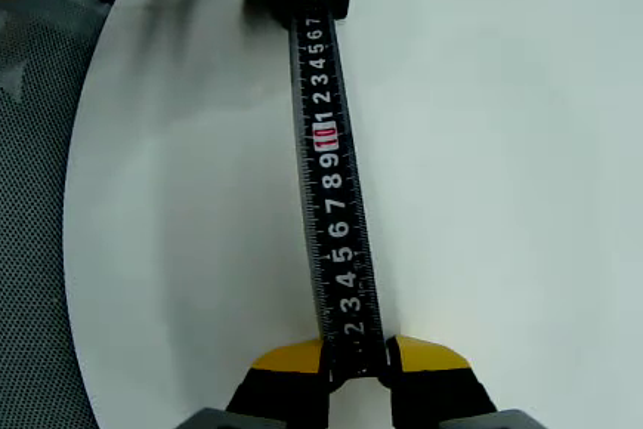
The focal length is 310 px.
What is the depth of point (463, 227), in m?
0.133
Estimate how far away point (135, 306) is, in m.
0.130
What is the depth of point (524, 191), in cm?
13.6
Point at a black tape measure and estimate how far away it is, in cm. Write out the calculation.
Position in the image: (334, 218)
Endpoints: (302, 199), (359, 190)
Span in the image = √((359 - 302)² + (199 - 190)²) = 58 px
Real span ≈ 2.2 cm
Distance from the camera = focal length × real span / span in the image = 310 × 2.2 / 58 = 11.8 cm
